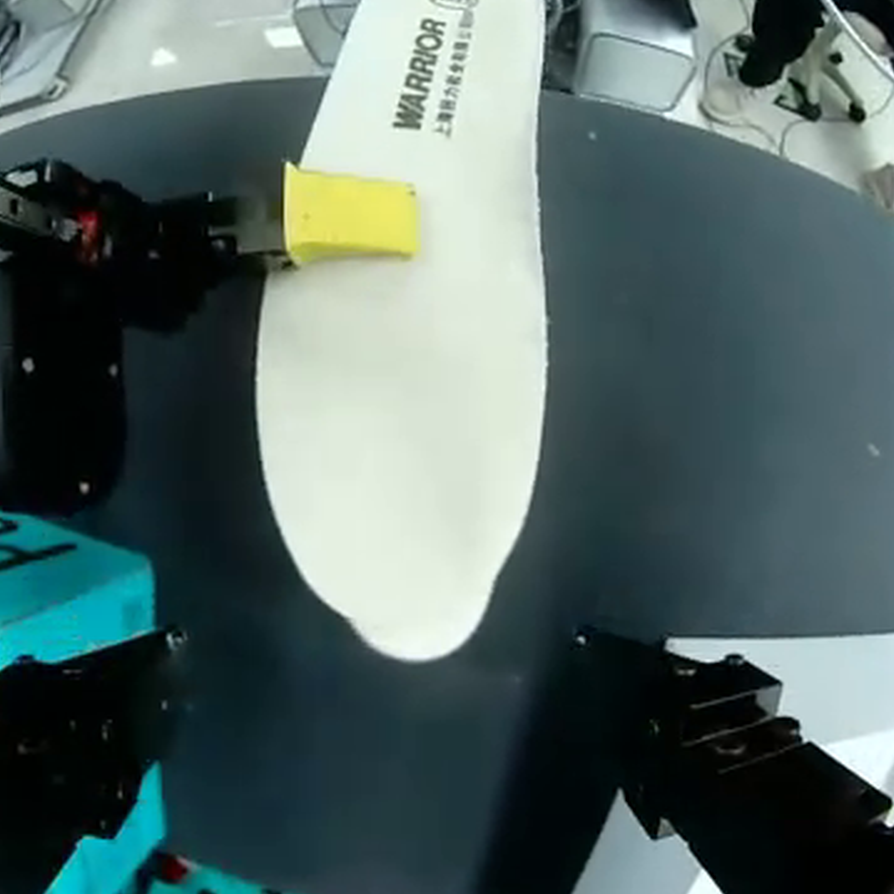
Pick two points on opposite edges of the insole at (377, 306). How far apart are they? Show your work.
Physical size ≈ 8.1 cm
Edges: (262, 306), (544, 306)
Apparent size = 544 - 262 = 282 px
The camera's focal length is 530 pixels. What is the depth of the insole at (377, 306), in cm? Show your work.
Distance = focal length · physical size / apparent size = 530 · 8.1 / 282 = 15.2 cm
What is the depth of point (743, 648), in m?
0.269
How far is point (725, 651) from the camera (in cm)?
27.0
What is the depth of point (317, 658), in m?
0.333
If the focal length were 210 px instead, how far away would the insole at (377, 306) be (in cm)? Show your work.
Distance = focal length · physical size / apparent size = 210 · 8.1 / 282 = 6.0 cm
